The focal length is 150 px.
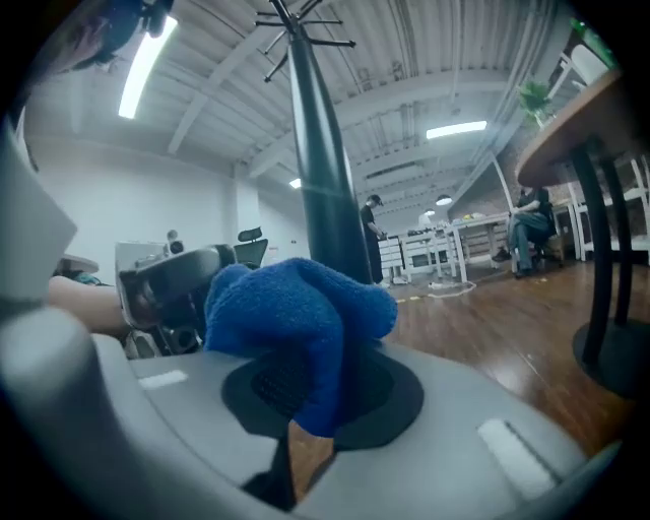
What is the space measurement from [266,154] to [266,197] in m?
1.182

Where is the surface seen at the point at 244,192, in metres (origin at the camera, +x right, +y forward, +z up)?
(-1.681, 2.750, 1.325)

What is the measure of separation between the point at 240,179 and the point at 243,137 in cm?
83.2

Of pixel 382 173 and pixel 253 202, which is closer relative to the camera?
pixel 253 202

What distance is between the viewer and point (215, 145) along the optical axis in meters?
2.072

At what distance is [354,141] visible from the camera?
2782 mm

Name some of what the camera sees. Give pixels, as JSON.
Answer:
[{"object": "pole", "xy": [323, 184]}, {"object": "cloth", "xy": [296, 316]}]

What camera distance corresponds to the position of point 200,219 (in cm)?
213.7

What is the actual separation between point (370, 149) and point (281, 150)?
6.671 feet

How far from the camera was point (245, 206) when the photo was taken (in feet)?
8.988

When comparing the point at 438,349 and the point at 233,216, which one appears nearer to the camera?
the point at 438,349

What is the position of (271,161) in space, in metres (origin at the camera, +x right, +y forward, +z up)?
(-1.072, 2.582, 1.848)

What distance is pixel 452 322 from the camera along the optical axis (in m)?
0.804

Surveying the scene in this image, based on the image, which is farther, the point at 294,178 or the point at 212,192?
the point at 294,178

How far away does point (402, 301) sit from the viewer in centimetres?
153.5

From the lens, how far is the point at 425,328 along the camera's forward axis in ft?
2.799

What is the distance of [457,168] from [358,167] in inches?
130.73

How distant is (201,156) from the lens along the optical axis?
205.6 cm
